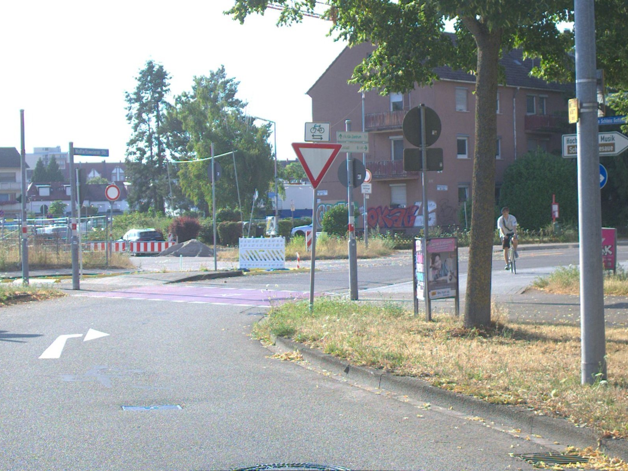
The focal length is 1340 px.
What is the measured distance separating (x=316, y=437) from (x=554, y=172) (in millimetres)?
68694

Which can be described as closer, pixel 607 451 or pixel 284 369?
pixel 607 451

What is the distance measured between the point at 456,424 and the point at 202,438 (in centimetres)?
198

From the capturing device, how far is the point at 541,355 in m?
14.3

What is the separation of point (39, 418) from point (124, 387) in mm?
2098

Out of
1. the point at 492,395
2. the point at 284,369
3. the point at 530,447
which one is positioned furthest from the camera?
the point at 284,369

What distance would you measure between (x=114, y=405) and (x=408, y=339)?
18.3 feet

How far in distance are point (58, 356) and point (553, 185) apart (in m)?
63.0

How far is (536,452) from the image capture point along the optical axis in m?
8.93

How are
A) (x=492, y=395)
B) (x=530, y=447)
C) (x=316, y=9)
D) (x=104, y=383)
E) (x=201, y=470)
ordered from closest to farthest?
1. (x=201, y=470)
2. (x=530, y=447)
3. (x=492, y=395)
4. (x=104, y=383)
5. (x=316, y=9)

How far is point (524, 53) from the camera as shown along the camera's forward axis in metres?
18.6

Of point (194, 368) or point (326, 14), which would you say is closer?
point (194, 368)

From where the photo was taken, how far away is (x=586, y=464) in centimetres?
844

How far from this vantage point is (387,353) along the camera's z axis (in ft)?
47.1

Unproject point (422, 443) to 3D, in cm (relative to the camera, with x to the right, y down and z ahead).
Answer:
(76, 144, 940)

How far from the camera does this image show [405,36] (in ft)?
62.7

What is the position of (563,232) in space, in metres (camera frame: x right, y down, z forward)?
(12.29, -0.14, 66.47)

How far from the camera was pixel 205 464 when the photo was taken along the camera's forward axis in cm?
859

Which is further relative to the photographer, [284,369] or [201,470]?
[284,369]

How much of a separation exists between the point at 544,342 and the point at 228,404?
5.51 m

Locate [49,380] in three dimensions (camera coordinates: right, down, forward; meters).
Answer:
(-2.66, 1.44, 13.48)

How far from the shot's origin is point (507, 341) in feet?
52.1

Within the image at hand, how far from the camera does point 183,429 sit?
33.0 feet
